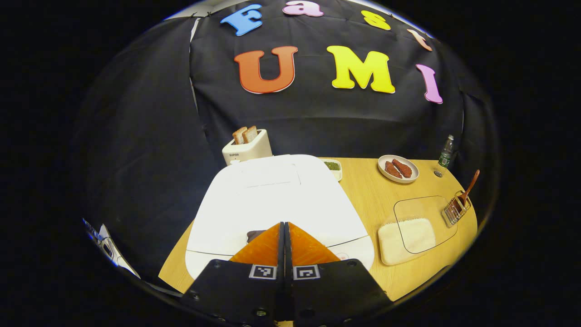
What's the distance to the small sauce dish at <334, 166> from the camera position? 58.8 cm.
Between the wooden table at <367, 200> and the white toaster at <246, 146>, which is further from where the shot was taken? The white toaster.
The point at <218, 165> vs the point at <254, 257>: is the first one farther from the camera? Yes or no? Yes.
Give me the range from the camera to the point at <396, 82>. 47.7 cm.
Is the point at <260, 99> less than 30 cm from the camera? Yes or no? No.
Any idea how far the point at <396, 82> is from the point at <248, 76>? 77.3 cm.
